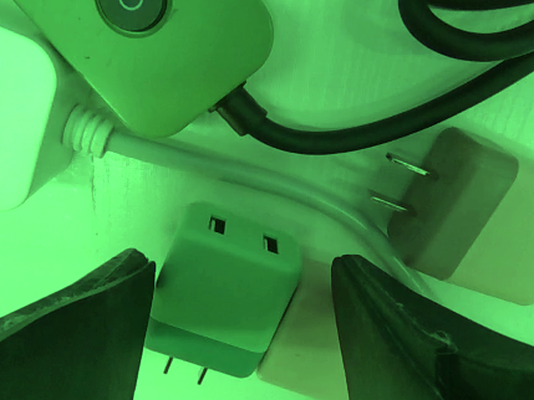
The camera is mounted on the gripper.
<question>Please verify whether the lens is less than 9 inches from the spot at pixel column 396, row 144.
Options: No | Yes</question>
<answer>Yes</answer>
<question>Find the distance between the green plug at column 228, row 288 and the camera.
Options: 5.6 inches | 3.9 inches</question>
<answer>5.6 inches</answer>
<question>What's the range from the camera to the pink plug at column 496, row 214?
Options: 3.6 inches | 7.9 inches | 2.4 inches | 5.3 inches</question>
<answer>5.3 inches</answer>
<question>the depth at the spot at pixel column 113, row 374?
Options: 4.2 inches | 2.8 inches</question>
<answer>4.2 inches</answer>
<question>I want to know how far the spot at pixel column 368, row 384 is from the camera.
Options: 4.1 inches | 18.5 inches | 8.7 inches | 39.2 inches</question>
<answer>4.1 inches</answer>
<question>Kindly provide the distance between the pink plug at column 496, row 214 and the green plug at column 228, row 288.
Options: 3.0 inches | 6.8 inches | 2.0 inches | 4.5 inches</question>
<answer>3.0 inches</answer>
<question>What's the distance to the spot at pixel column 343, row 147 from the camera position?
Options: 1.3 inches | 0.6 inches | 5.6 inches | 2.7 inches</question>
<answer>5.6 inches</answer>
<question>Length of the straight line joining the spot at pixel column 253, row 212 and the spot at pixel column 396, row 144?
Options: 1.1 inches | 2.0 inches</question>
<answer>2.0 inches</answer>
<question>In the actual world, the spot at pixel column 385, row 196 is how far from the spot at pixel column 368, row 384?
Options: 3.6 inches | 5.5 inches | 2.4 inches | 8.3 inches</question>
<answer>2.4 inches</answer>
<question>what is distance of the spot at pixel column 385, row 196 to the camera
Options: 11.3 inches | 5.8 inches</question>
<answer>5.8 inches</answer>
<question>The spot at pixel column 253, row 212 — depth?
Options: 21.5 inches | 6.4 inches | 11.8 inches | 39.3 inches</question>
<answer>6.4 inches</answer>
